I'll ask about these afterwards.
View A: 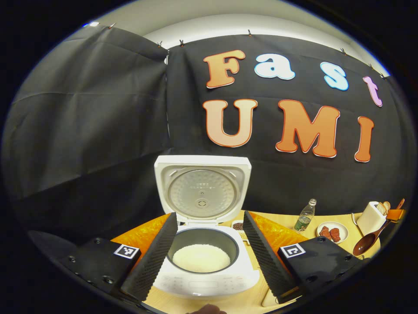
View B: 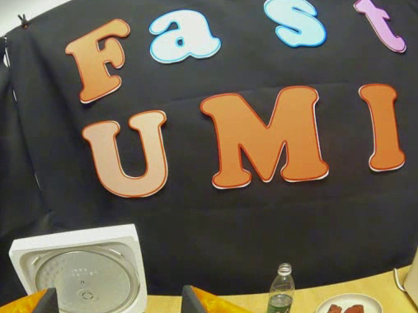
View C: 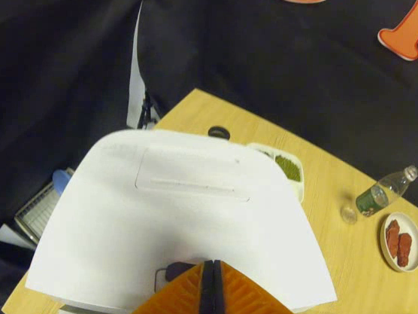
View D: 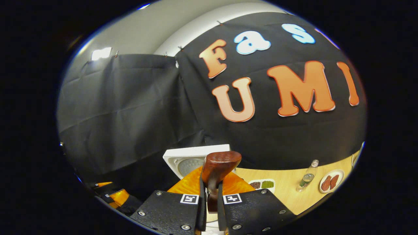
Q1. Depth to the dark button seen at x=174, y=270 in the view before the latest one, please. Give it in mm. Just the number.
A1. 155

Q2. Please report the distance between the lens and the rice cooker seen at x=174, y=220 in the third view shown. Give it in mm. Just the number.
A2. 196

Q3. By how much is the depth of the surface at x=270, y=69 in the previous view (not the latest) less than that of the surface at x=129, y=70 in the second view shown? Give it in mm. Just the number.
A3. 192

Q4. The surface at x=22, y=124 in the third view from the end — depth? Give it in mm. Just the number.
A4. 919

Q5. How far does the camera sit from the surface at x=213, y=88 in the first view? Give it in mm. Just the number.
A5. 785

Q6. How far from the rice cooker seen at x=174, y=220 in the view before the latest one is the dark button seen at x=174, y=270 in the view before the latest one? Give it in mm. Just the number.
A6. 52

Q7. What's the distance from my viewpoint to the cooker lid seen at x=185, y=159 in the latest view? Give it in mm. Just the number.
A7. 295

